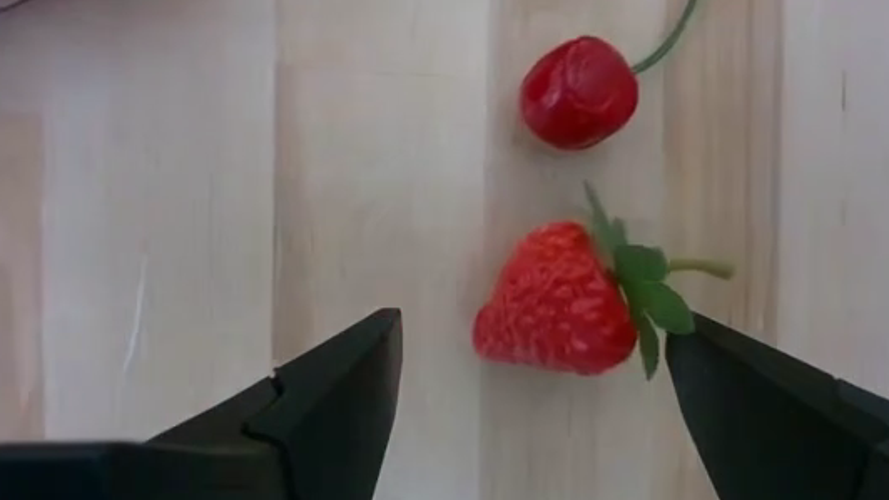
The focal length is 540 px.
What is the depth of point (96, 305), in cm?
11.0
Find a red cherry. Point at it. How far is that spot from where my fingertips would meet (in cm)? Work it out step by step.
Where the fingertips would meet: at (537, 332), depth ≈ 11.0 cm
Red cherry: at (580, 94), depth ≈ 10.8 cm
Ahead = object depth - fingertip depth = 10.8 - 11.0 = -0.2 cm
Right of the fingertips ≈ 0.9 cm
Down from the fingertips ≈ -4.8 cm
Total distance = √(ahead² + right² + down²) = √((-0.2)² + 0.9² + (-4.8)²) = 4.9 cm
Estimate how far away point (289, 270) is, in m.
0.117
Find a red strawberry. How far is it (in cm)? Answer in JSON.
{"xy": [553, 300], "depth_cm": 10.1}
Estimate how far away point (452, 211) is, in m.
0.123
